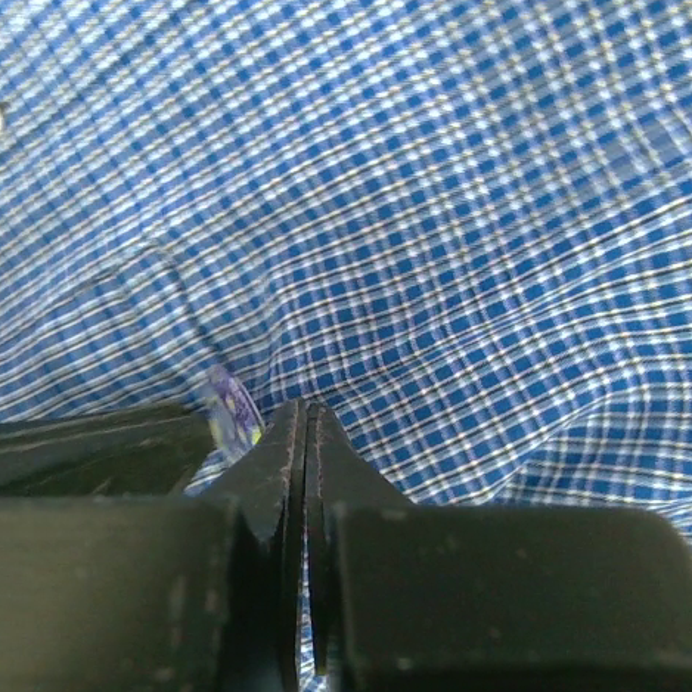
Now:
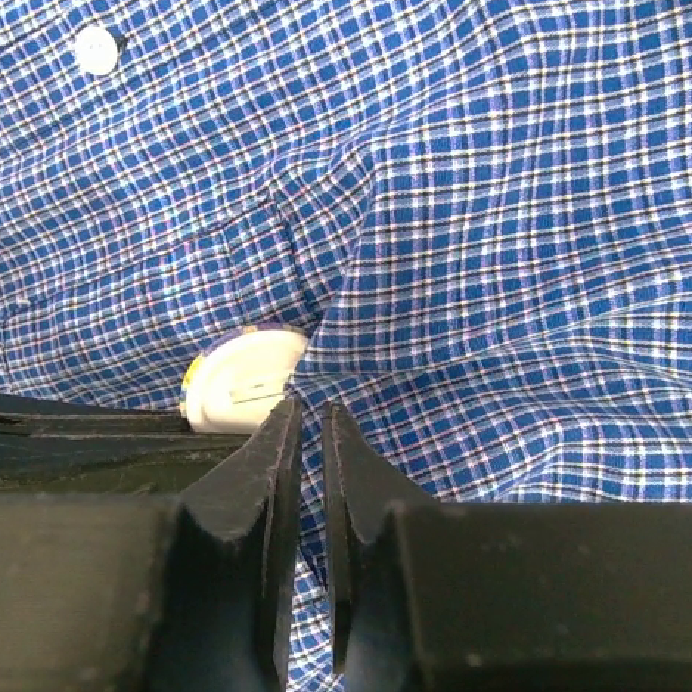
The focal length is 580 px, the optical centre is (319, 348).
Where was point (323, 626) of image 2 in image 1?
hidden
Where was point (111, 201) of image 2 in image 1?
[23, 256]
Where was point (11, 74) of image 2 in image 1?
out of view
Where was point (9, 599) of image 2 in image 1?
on the gripper
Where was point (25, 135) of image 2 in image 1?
out of view
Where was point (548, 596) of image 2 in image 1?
on the gripper
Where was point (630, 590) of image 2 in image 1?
on the gripper
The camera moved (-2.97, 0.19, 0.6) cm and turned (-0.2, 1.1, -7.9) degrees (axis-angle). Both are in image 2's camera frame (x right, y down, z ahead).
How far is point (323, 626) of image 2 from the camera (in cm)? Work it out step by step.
Match in image 1: hidden, so can't triangulate
Estimated depth: about 16.3 cm
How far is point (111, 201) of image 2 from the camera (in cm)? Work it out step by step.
Match in image 1: (23, 256)
Lens distortion: small
Without the rotation = (23, 256) rotated by (0.2, -1.1, 7.9) degrees = (24, 212)
Parallax in x = 24 - 111 = -87 px
Pixels from centre = 24 - 319 = -295 px
Depth = (focal length * move right - pixels from centre * move ahead) / parallax = (580 * (-2.97) - (-295) * 0.6) / (-87) = (-1722.6 - (-177)) / (-87) = -1545.6 / (-87) = 17.8 cm
